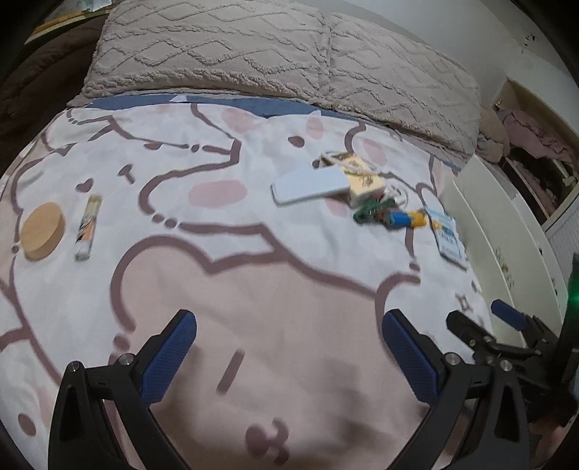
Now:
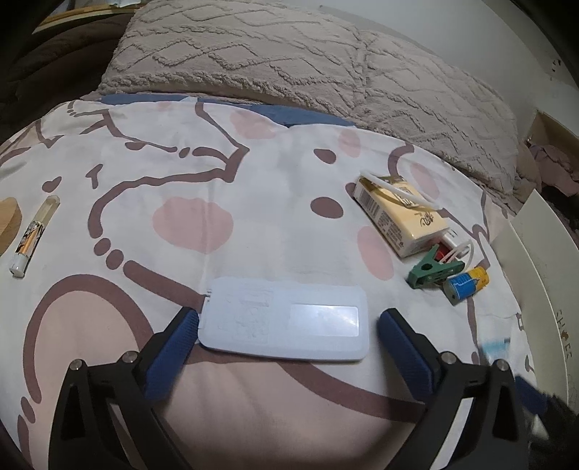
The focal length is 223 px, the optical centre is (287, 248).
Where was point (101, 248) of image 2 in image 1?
[158, 219]
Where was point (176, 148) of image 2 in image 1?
[187, 145]
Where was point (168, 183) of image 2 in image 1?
[191, 174]
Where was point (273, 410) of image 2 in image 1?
[285, 289]
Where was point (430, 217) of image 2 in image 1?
[370, 180]
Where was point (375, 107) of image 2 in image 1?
[338, 86]
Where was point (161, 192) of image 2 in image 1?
[188, 180]
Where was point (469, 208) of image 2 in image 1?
[416, 170]
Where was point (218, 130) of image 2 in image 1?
[215, 129]
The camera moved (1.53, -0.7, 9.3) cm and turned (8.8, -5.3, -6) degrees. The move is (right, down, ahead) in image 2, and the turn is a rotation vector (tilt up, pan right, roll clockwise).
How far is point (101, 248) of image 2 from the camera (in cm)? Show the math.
In image 1: (158, 219)
Lens distortion: too large to triangulate
Estimated depth: about 10.1 cm
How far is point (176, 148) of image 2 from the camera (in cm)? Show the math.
In image 1: (187, 145)
Lens distortion: too large to triangulate
Estimated depth: about 18.2 cm
